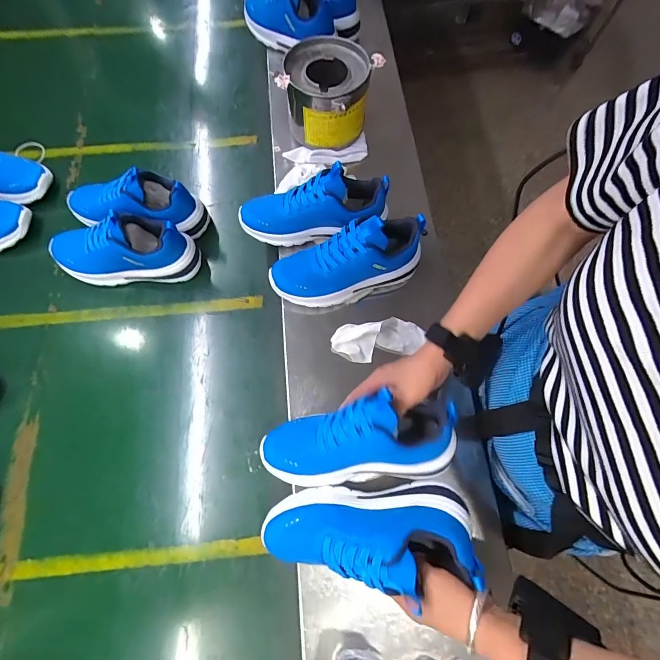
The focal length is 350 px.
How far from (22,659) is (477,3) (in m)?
2.31

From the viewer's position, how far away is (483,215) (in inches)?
62.33

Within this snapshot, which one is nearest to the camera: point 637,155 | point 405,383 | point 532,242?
point 637,155

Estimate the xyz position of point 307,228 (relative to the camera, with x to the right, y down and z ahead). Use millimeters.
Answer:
(-35, -159, 554)

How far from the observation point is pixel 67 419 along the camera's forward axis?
52.2cm

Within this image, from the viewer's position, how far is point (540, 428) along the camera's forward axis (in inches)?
14.86

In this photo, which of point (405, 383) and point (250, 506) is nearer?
point (405, 383)

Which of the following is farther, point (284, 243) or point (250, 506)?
point (284, 243)

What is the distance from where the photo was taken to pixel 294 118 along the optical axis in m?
0.64

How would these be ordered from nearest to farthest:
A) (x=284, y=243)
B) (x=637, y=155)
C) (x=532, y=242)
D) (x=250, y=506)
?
(x=637, y=155), (x=532, y=242), (x=250, y=506), (x=284, y=243)

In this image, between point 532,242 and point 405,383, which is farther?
point 405,383

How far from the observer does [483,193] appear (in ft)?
4.92

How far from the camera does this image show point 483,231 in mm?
1666

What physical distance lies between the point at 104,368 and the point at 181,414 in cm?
14.3

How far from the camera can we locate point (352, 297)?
0.55m

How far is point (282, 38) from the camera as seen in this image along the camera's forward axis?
70.2 centimetres

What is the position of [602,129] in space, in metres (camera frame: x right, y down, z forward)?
(0.224, -0.164, 0.291)

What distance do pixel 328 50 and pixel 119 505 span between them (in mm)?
779

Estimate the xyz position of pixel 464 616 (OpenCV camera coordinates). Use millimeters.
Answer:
(121, 257, 319)

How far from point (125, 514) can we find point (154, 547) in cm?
6.1

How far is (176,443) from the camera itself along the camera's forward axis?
1.696 ft

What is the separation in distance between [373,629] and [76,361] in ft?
1.82

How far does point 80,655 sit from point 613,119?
89.2 cm
